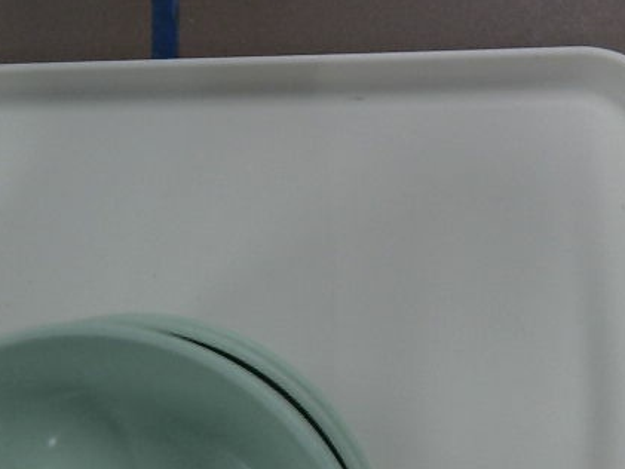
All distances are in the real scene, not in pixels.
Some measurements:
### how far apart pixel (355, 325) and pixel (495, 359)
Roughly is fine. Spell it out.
five centimetres

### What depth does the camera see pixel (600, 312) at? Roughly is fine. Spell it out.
twenty-three centimetres

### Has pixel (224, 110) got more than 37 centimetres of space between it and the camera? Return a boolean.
false

